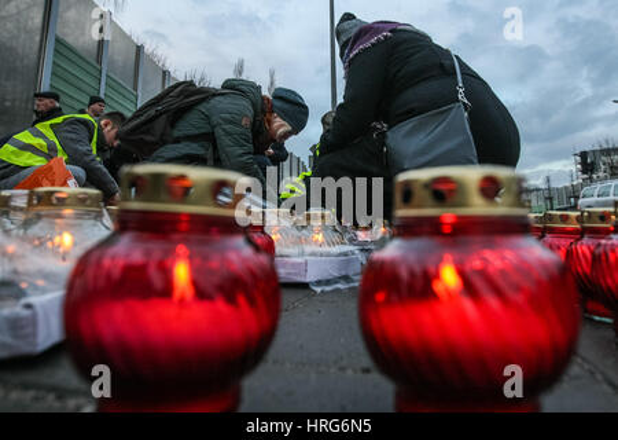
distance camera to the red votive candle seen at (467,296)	237 millimeters
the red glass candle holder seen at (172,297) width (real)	116 millimeters
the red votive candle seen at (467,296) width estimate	118 millimeters
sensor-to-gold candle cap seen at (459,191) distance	246 millimeters
